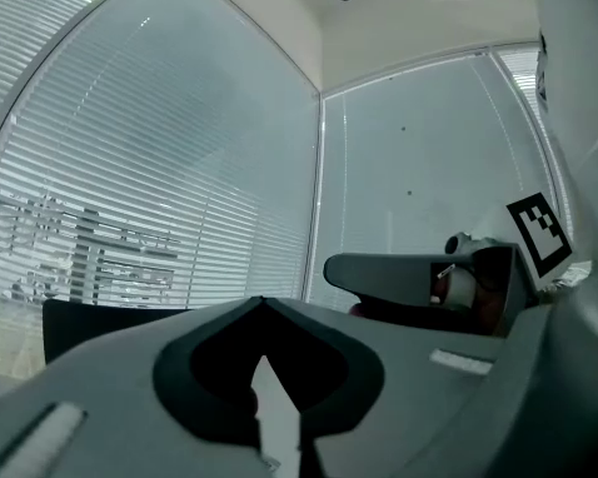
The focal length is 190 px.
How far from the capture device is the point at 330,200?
95.2 cm

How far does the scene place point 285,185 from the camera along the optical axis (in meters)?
0.79

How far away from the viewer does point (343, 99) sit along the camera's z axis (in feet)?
3.15

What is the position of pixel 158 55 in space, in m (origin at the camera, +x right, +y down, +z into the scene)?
(-0.388, -0.522, 0.288)

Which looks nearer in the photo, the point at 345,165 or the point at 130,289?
the point at 130,289

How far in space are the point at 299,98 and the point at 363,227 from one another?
0.74 meters

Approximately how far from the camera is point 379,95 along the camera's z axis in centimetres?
84.3

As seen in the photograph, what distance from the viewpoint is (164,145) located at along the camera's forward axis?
1.241ft

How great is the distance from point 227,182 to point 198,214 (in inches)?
5.74

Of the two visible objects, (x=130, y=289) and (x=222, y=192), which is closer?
(x=130, y=289)

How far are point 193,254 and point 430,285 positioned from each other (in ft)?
1.77

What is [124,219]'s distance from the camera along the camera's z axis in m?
0.33

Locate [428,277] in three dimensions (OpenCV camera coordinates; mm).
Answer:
(79, 25, 108)

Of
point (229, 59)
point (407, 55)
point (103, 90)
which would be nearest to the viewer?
point (103, 90)

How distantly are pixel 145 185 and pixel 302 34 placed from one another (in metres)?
1.43

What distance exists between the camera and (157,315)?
1.286 feet

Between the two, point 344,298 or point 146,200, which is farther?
point 344,298

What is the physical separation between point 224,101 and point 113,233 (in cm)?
53.7

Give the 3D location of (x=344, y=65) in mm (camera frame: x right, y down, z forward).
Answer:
(360, -1125, 949)

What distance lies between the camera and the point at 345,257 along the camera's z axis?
0.459 feet

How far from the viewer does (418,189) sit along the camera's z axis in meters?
0.74

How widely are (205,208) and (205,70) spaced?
0.48 meters

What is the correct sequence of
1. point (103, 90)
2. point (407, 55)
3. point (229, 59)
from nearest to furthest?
1. point (103, 90)
2. point (229, 59)
3. point (407, 55)
